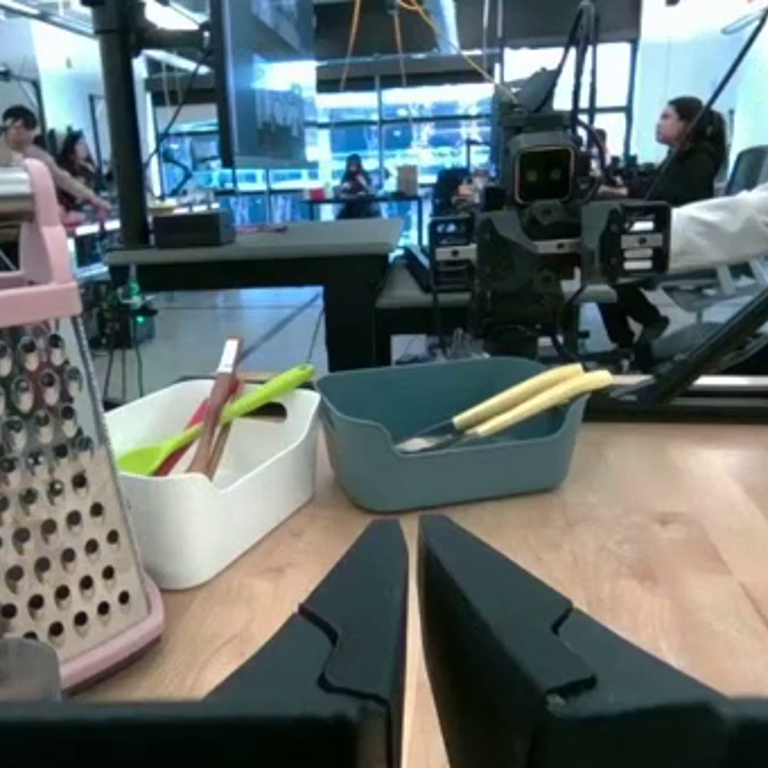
the white container located at x=204, y=518 offset from the jaw tips along pointing direction:
306 mm
the white container located at x=204, y=518 offset from gripper (L/R):
91 mm left
